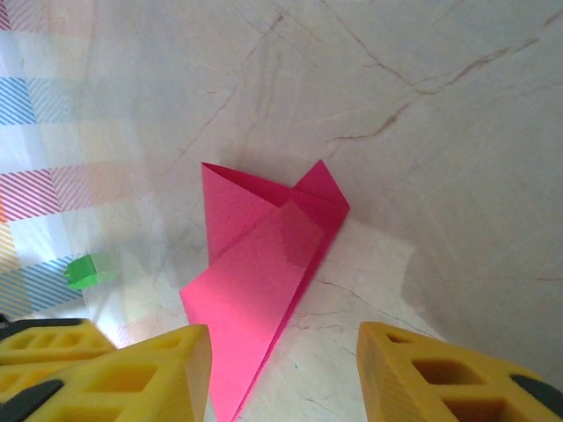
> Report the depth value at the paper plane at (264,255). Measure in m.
~0.137m
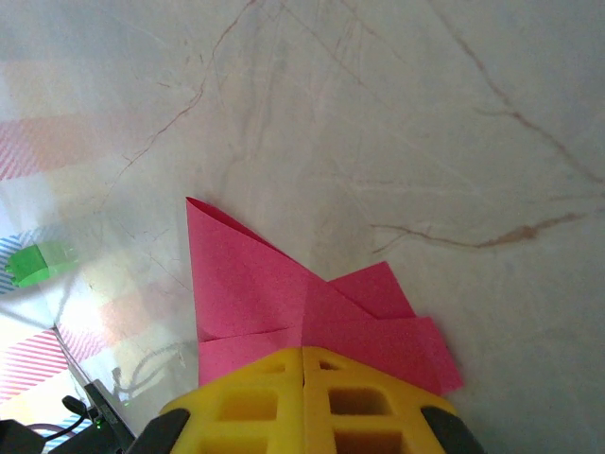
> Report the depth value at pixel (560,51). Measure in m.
~0.039m
